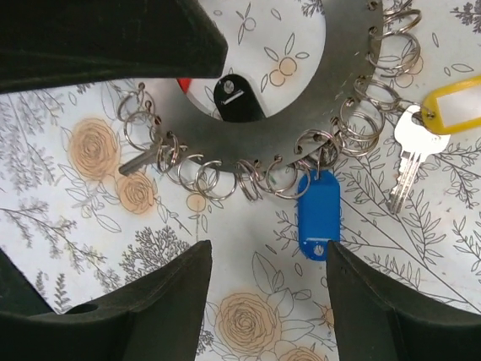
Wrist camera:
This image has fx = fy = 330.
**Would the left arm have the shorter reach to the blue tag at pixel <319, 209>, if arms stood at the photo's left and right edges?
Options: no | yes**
no

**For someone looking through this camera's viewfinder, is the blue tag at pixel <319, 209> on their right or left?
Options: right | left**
right

